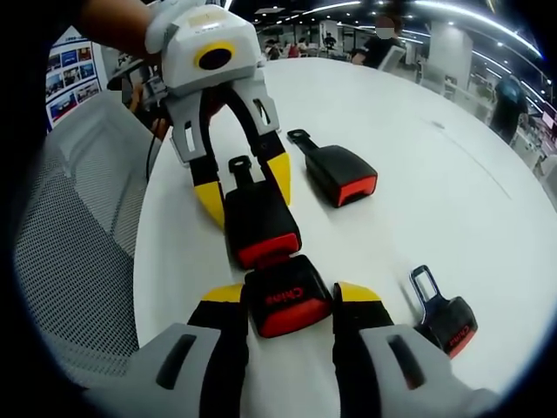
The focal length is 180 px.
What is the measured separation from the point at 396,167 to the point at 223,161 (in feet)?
0.766

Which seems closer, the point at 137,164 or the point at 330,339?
the point at 330,339

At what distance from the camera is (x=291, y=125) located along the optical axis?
0.295 meters

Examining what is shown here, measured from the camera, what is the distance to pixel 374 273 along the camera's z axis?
125 mm

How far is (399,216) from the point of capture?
0.156m

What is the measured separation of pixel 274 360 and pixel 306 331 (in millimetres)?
31

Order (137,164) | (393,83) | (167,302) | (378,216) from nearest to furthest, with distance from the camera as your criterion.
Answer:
(167,302) < (378,216) < (137,164) < (393,83)

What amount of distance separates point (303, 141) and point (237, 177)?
106 millimetres

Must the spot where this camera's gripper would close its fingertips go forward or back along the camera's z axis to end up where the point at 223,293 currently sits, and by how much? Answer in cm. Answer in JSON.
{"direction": "back", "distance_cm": 3.4}

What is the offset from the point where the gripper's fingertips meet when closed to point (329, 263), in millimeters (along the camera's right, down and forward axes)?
(31, -17, 10)

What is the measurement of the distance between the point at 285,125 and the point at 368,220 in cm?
21.9

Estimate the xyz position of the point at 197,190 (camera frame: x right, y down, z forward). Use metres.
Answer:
(-0.074, -0.013, 0.145)

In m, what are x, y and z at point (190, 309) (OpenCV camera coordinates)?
(-0.075, 0.083, 0.116)

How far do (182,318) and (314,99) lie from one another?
477 mm

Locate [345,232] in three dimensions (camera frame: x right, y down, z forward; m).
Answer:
(0.053, 0.023, 0.153)

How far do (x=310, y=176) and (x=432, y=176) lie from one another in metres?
0.174

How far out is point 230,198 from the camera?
156mm

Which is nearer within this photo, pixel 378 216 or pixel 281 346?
pixel 281 346

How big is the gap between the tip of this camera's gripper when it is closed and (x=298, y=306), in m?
0.032

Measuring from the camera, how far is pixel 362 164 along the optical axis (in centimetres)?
16.4

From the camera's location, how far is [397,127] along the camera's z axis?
28.5 centimetres

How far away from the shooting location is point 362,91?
453 mm

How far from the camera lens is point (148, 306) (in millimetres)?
113

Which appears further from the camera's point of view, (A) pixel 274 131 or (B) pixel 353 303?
(A) pixel 274 131

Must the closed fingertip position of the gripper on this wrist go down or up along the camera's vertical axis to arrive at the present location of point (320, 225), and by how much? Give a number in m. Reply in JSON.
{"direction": "up", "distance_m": 0.044}

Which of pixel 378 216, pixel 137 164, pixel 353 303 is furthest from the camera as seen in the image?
pixel 137 164

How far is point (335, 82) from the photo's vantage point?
1.767ft
